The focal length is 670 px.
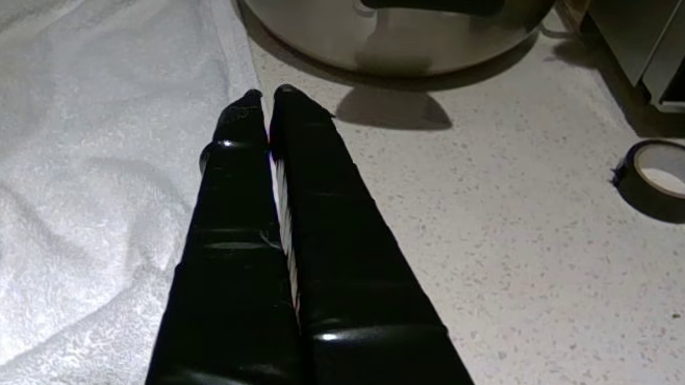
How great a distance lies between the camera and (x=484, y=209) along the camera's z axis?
398mm

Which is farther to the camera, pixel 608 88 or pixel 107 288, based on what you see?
pixel 608 88

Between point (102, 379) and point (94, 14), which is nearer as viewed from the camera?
point (102, 379)

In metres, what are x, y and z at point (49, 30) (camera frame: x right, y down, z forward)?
(-0.213, -0.117, 0.456)

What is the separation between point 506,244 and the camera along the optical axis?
1.263ft

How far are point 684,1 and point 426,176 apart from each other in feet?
0.54

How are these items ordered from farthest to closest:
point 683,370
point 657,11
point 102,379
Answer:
point 657,11 > point 683,370 > point 102,379

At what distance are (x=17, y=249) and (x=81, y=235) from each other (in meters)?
0.03

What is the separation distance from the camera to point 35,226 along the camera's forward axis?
0.34 metres

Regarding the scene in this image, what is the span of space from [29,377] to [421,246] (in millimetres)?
207

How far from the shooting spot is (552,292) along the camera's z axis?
370 millimetres

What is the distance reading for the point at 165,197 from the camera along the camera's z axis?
14.40 inches

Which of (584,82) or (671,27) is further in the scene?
(584,82)

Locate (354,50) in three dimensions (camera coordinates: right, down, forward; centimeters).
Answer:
(0.6, -9.0, 42.9)

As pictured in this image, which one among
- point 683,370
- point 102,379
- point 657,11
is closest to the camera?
point 102,379

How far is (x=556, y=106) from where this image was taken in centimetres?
45.8

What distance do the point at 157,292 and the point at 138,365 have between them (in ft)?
0.12

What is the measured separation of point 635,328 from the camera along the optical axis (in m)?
0.36

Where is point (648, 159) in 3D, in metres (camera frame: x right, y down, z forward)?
(0.170, -0.020, 0.417)

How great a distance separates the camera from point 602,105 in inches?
18.15

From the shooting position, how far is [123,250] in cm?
34.1

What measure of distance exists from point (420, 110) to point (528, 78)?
82mm

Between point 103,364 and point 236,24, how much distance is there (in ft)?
0.90
